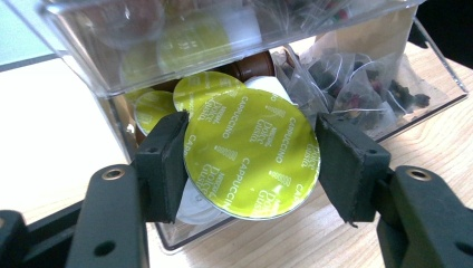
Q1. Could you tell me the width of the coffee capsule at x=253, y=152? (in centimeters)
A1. 4.6cm

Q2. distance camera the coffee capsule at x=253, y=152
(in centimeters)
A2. 8.1cm

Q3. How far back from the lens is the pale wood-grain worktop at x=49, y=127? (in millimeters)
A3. 289mm

